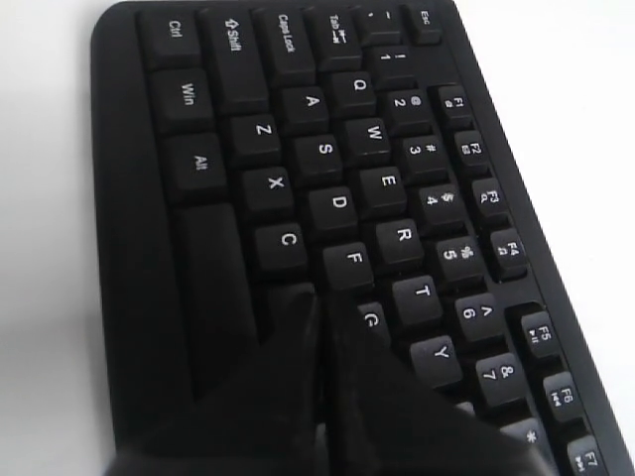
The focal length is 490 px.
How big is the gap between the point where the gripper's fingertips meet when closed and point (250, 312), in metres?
0.028

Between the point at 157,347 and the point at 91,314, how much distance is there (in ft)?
0.087

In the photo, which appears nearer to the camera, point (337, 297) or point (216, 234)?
point (337, 297)

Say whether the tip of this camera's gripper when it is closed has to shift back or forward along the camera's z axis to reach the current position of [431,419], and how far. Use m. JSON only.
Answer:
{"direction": "back", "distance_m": 0.056}

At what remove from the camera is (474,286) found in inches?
6.33

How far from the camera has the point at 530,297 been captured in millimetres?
165

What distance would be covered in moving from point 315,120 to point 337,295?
0.069 metres

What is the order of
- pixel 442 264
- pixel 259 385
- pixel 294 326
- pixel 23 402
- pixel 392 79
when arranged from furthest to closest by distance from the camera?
pixel 392 79
pixel 442 264
pixel 23 402
pixel 294 326
pixel 259 385

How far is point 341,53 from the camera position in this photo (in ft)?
0.573

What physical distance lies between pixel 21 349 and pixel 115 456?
39mm

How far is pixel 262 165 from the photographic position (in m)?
0.156

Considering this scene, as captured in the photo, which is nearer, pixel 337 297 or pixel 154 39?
pixel 337 297

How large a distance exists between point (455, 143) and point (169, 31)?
10.5 centimetres

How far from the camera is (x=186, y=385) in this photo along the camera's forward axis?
13.0 cm

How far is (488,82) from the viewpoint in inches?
8.75

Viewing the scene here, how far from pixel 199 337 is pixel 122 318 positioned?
0.073 ft

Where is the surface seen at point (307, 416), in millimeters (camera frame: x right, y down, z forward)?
(-1, 26, 64)

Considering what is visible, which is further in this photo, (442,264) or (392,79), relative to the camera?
(392,79)

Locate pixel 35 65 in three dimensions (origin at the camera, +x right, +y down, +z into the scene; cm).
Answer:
(-9.4, -5.1, 16.5)

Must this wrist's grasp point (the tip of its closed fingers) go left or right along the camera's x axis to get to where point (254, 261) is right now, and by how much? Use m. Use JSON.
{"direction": "left", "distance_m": 0.020}

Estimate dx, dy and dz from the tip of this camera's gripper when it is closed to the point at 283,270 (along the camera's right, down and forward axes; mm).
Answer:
(-11, -18, 24)

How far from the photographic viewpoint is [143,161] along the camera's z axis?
149 mm

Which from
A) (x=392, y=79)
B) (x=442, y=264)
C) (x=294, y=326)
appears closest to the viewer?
(x=294, y=326)

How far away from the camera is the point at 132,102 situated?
154mm

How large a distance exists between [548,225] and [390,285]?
93 millimetres

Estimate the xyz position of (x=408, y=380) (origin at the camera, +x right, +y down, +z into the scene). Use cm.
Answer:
(1.4, 2.6, 7.8)

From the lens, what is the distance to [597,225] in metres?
0.212
